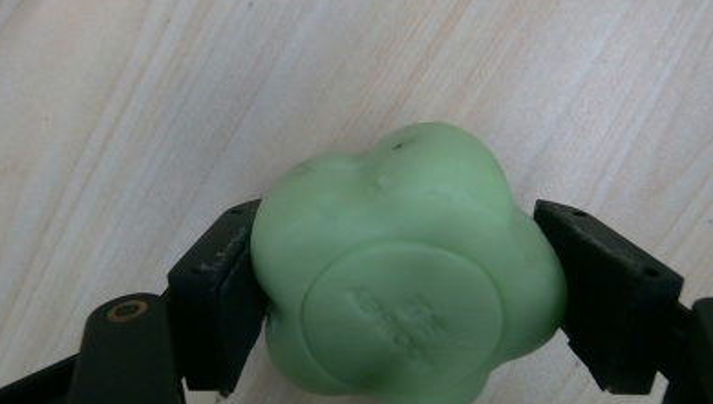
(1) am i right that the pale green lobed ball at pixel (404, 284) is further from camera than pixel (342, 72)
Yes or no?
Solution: No.
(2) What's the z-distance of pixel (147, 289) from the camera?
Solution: ~12.4 centimetres.
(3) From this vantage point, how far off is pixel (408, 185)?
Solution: ~6.4 centimetres.
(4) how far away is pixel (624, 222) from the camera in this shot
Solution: ~11.9 centimetres.
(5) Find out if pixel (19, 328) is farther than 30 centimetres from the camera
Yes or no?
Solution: No.
